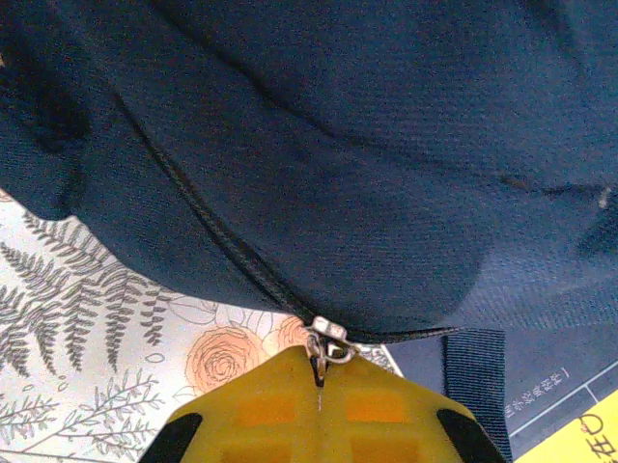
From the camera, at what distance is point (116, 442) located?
0.178 metres

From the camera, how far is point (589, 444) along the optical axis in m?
0.163

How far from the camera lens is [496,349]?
16.6cm

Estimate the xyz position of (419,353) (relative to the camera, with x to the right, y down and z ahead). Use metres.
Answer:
(0.049, 0.056, 0.173)

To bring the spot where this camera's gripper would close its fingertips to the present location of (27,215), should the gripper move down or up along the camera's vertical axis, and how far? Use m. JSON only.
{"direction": "up", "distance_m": 0.044}

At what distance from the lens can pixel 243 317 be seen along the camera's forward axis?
7.62 inches

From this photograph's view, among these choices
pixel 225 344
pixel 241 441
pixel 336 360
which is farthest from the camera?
pixel 225 344

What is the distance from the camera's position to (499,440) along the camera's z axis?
156mm

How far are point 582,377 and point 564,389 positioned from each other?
1.0cm

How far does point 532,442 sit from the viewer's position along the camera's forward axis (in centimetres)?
16.2

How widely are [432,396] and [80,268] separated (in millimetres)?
196

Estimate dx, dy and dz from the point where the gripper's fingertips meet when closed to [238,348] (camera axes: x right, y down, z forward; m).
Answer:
(-0.039, 0.025, 0.096)

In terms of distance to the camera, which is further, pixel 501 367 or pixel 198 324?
pixel 198 324

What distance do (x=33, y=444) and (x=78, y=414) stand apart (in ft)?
0.076

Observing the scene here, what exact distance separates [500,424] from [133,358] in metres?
0.174

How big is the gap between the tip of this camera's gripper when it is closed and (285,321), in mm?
102

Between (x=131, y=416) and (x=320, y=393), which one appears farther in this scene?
(x=131, y=416)

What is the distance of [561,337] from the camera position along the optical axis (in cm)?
16.8

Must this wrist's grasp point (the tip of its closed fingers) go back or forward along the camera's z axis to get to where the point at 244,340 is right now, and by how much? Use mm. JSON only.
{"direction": "forward", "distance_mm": 97}

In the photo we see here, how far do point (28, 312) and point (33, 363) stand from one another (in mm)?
26

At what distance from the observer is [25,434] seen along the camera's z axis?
0.179m

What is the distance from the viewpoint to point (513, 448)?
161 millimetres

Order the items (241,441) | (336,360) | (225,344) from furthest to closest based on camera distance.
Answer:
1. (225,344)
2. (336,360)
3. (241,441)

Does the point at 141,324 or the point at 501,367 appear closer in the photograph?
the point at 501,367

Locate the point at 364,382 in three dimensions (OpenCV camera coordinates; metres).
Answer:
(0.010, 0.030, 0.074)

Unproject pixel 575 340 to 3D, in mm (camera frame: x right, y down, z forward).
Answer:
(119, 49, 168)
